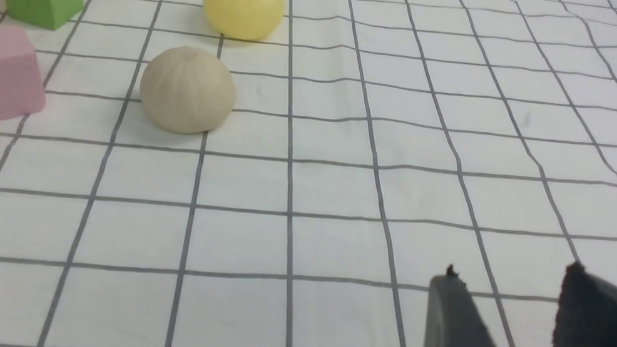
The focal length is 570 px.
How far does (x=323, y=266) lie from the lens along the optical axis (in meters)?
0.269

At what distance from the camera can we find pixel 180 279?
253 mm

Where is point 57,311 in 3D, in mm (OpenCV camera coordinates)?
(-104, 58, 233)

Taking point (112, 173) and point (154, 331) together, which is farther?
point (112, 173)

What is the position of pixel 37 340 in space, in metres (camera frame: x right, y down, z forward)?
(-0.108, 0.067, 0.223)

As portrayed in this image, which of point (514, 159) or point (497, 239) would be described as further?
point (514, 159)

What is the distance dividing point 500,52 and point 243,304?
0.297 m

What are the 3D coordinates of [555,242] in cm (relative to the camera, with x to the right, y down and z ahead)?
(12.9, 3.6, 30.2)

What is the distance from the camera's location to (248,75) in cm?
37.2

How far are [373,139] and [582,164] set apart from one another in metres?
0.130

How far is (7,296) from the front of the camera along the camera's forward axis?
23.5 cm

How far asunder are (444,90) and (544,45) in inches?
4.80

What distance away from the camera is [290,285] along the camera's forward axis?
0.849 feet

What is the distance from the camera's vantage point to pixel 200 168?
304 mm

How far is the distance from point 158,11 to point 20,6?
9.1 centimetres

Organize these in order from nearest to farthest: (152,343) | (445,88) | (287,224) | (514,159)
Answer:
(152,343)
(287,224)
(514,159)
(445,88)

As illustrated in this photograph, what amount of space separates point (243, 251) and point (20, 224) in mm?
104

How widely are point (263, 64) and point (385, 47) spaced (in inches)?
3.81

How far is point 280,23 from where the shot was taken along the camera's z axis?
16.80 inches

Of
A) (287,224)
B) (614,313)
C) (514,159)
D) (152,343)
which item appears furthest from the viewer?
(514,159)

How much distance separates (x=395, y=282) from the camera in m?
0.269

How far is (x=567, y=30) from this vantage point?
479mm
